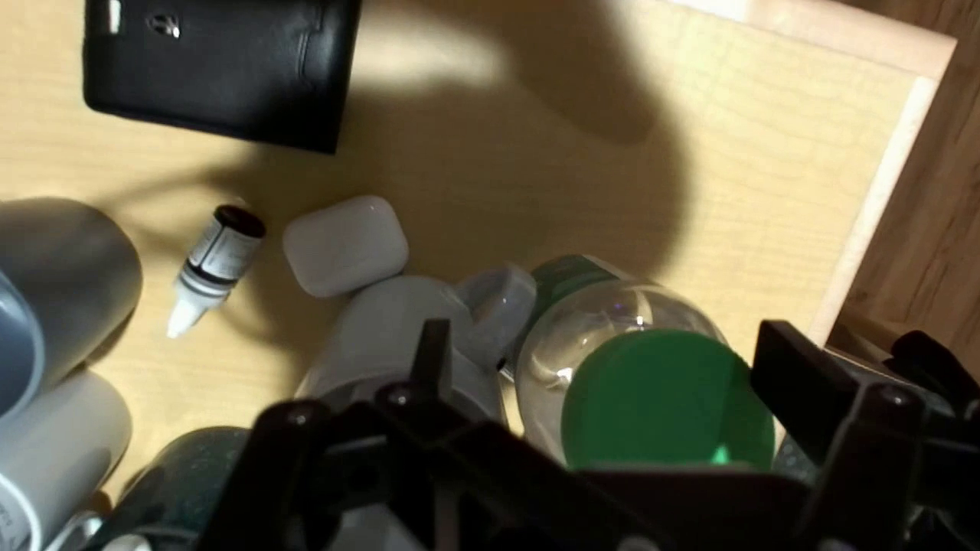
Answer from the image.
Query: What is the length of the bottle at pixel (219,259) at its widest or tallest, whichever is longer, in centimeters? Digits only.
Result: 7.6
